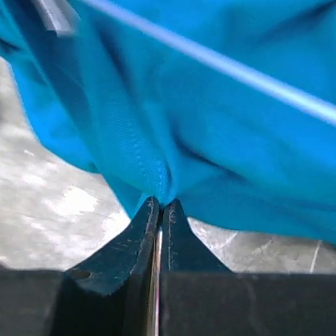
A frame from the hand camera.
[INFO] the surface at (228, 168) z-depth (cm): 17.1
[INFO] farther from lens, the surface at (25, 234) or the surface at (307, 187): surface at (25, 234)
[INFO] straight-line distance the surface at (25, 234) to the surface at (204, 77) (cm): 17.6
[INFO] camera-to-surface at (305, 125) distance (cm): 15.9
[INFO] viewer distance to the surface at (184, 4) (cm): 16.8
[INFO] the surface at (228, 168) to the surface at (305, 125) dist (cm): 3.9
